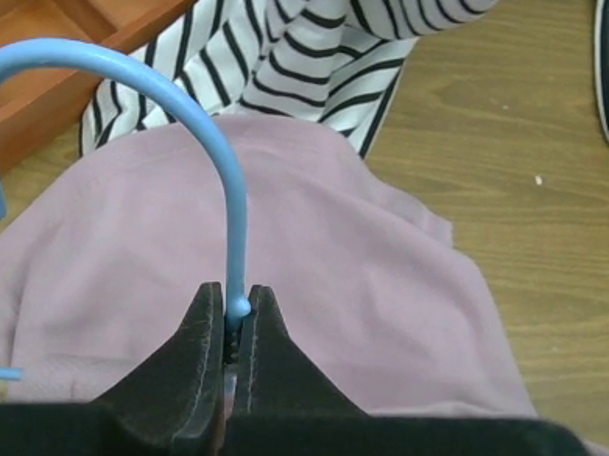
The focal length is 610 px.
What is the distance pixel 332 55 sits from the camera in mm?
313

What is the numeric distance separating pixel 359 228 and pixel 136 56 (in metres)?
0.157

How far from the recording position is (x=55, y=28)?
37.8 centimetres

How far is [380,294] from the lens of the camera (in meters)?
0.344

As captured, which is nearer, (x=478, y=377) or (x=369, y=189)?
(x=478, y=377)

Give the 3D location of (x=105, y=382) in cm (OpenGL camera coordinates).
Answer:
(-10.1, -7.8, -30.3)

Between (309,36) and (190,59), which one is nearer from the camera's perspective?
(309,36)

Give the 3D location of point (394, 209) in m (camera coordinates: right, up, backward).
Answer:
(0.055, 0.011, -0.376)

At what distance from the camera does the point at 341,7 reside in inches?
11.14

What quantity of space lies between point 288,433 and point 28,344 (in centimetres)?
29.8

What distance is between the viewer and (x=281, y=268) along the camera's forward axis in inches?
13.51

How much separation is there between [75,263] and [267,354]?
235mm

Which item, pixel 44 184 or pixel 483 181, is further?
pixel 483 181

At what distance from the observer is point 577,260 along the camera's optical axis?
40.7 centimetres

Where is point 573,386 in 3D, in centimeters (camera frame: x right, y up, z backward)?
(16.2, -9.6, -37.7)

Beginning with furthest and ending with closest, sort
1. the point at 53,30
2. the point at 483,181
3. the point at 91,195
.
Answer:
the point at 483,181 > the point at 53,30 > the point at 91,195

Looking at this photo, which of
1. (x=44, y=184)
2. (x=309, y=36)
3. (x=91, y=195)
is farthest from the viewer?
(x=44, y=184)

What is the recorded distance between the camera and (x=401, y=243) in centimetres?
34.2

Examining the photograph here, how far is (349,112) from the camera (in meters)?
0.368

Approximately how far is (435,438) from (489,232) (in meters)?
0.383

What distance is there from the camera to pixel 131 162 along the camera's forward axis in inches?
12.75

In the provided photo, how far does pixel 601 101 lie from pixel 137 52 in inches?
12.84

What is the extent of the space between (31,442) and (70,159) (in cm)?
35.1
